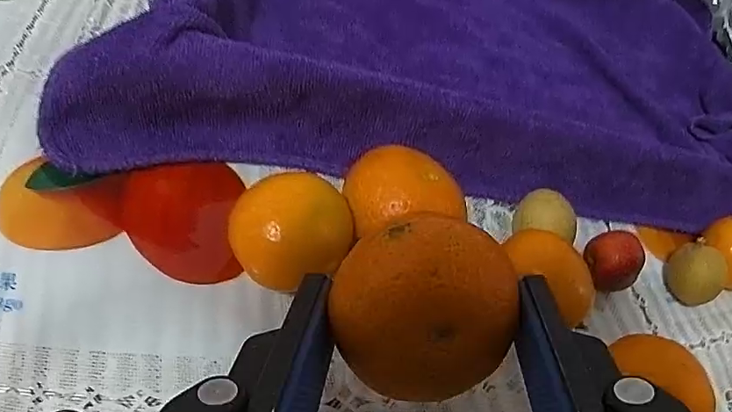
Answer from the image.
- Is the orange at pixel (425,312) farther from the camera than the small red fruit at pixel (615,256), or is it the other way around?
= small red fruit
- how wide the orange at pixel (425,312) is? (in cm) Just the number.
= 3.9
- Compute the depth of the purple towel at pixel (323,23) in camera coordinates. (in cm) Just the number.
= 24.9
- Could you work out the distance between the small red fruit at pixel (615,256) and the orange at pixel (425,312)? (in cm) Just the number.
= 10.7
